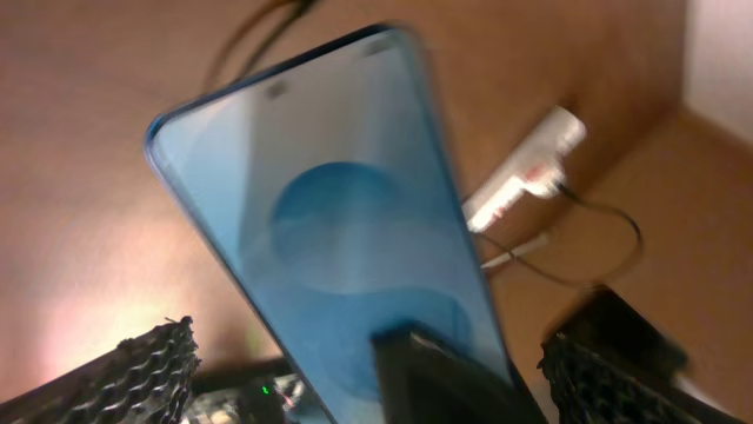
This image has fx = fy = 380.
After rotating the image a quarter turn to the right, would the phone sit above or below the white adapter?
Above
In this photo, which edge of the white adapter faces toward the phone: right or left?
Left
If a fog effect that thickens with distance were added to this image, which of the phone or the white adapter would look more washed out?
The white adapter
